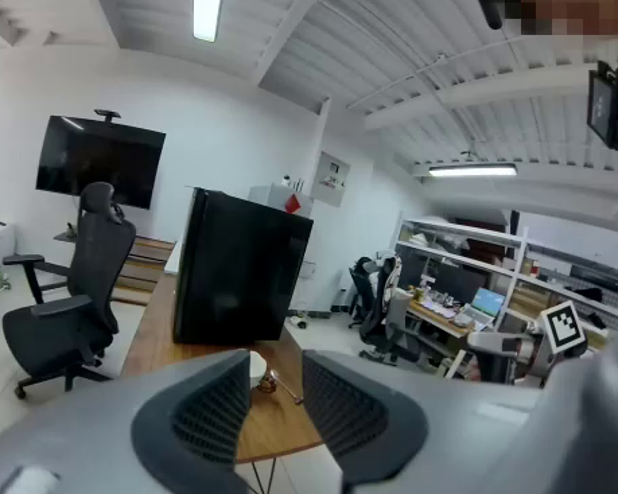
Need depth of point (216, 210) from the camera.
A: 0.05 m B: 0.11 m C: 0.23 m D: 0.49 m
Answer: D
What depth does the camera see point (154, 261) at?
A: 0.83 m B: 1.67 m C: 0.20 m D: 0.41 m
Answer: B
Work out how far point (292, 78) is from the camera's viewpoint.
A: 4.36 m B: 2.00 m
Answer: B
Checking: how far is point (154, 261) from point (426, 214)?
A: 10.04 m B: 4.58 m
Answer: B
